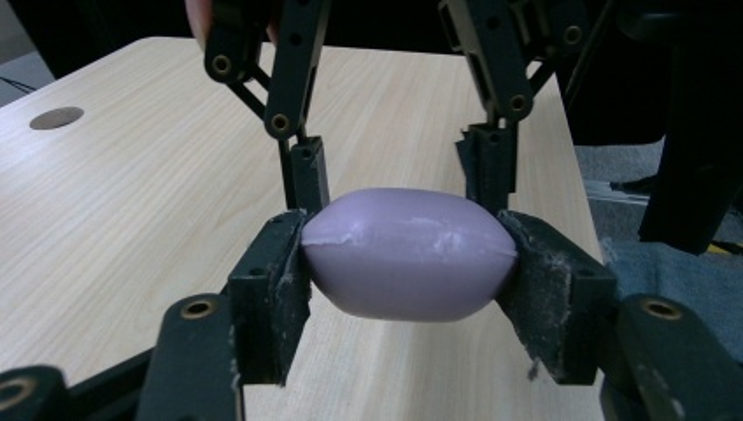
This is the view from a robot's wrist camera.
* **the purple soap bar range from camera:** 7.8 centimeters
* **the purple soap bar size along longest axis:** 4.7 centimeters
* **width of the purple soap bar in scene:** 3.0 centimeters
* **the wooden table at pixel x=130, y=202 depth estimate:** 29.9 centimeters
